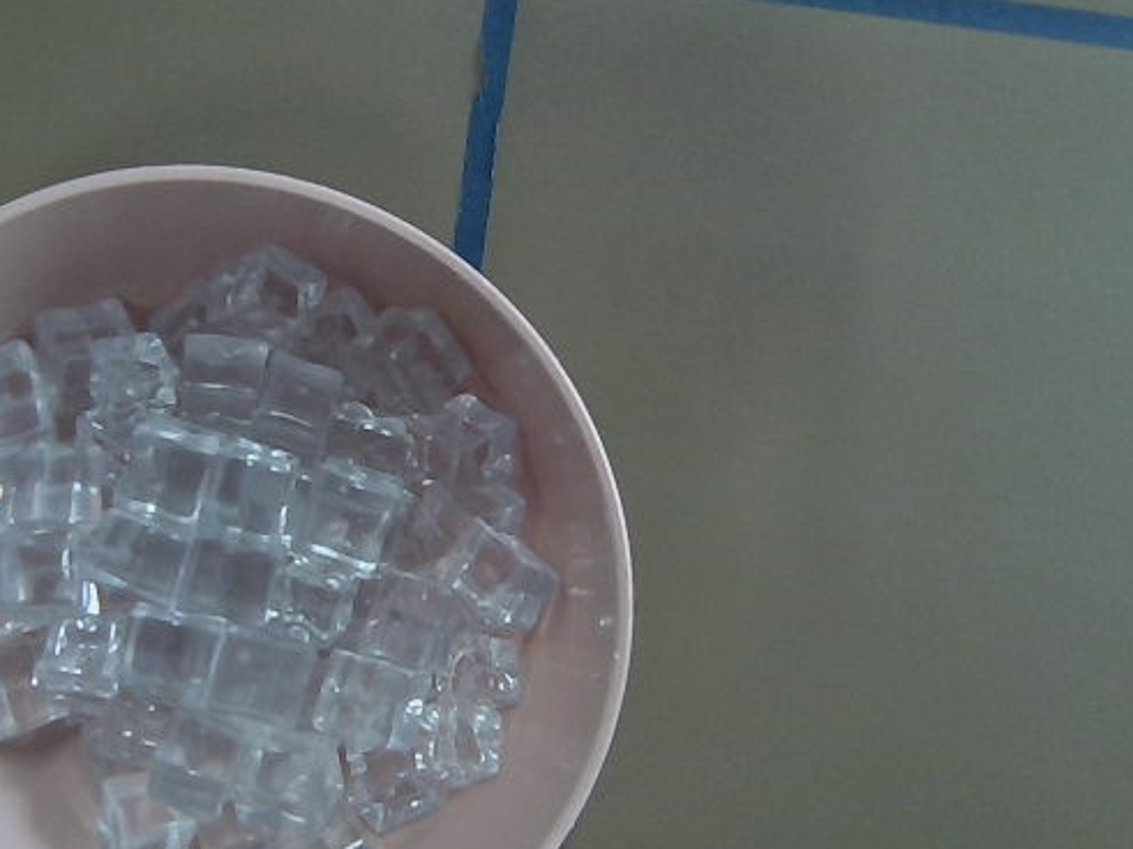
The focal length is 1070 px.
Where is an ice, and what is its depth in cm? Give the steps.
Pixel: (146, 838)
Endpoints: (98, 831), (194, 831)
Span in the image = 194 − 98 = 96 px
True span ≈ 2.8 cm
Depth = focal length × true span ÷ span in the image = 1070 × 2.8 ÷ 96 = 31.2 cm
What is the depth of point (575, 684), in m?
0.272
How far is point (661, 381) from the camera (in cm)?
33.9
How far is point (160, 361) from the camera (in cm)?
28.6
